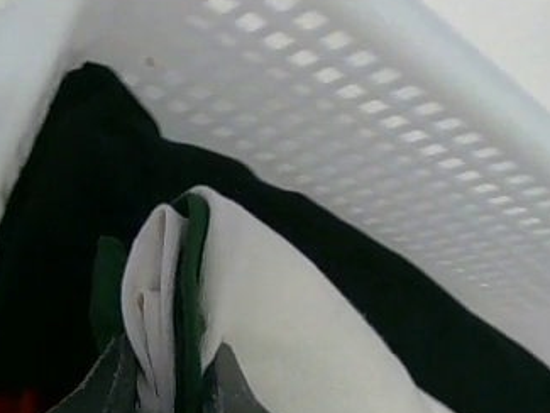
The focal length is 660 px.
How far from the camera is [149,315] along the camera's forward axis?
0.412ft

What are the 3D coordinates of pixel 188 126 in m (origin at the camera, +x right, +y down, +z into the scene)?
(-0.034, -0.031, 0.258)

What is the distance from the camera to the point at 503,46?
0.386 metres

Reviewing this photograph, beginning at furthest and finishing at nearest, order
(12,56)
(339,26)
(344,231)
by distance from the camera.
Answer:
(344,231)
(339,26)
(12,56)

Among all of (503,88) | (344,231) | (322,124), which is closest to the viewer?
(503,88)

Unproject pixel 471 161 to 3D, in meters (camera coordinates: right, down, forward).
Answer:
(0.073, -0.016, 0.262)

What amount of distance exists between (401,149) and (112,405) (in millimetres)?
186

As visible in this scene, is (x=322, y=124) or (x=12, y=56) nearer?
(x=12, y=56)

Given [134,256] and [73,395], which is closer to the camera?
[73,395]

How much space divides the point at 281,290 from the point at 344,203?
0.478 feet

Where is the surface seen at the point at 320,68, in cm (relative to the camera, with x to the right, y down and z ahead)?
(1.4, -4.5, 22.7)

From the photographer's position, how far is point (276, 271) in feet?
0.515

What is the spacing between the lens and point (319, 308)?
166 mm

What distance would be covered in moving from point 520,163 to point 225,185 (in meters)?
0.110

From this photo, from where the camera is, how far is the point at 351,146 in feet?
0.861

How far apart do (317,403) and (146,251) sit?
5.9cm

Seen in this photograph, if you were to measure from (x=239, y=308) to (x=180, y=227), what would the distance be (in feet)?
0.074

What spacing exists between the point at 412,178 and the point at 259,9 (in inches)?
4.04

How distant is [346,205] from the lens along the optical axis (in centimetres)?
30.0

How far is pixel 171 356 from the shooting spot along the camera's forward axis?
121 mm

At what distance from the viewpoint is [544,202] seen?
0.278 meters

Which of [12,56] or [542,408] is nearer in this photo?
[12,56]

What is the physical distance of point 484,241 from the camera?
0.310 m
